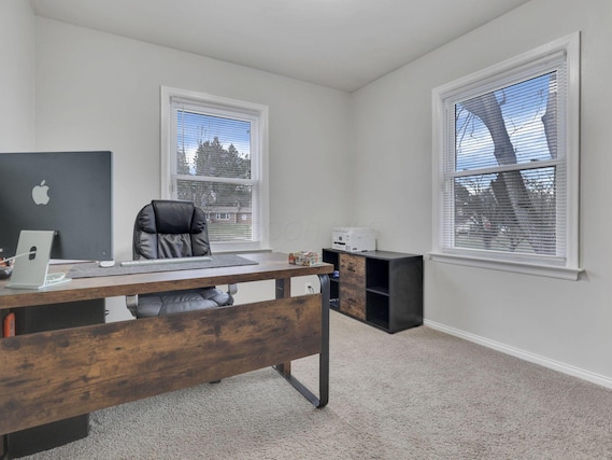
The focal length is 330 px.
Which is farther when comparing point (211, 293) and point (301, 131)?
point (301, 131)

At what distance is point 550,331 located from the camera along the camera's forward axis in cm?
230

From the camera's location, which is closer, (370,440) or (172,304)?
(370,440)

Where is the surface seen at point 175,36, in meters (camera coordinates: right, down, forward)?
(-1.14, -1.70, 2.89)

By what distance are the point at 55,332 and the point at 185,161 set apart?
2248 mm

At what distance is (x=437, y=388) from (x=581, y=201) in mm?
1557

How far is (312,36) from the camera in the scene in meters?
2.88

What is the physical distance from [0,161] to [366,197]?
3.30 metres

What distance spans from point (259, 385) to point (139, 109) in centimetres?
257

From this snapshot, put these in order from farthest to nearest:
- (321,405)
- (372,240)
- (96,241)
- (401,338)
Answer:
(372,240)
(401,338)
(321,405)
(96,241)

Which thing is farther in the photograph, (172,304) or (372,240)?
(372,240)

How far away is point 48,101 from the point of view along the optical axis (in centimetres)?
267

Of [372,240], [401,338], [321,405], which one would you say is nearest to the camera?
[321,405]

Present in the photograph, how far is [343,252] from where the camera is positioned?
3638 millimetres

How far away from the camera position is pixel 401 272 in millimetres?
3102

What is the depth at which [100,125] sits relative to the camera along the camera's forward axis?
9.32ft

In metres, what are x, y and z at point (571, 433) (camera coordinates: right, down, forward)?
(1.32, 1.01, 1.59)

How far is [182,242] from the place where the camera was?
2.52 m

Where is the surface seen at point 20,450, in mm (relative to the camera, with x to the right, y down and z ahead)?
(-1285, 995, 1497)

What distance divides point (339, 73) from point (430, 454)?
351cm

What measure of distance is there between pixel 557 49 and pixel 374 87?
1.88 m

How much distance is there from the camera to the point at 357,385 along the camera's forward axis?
2103 mm

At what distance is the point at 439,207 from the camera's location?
3.07 meters
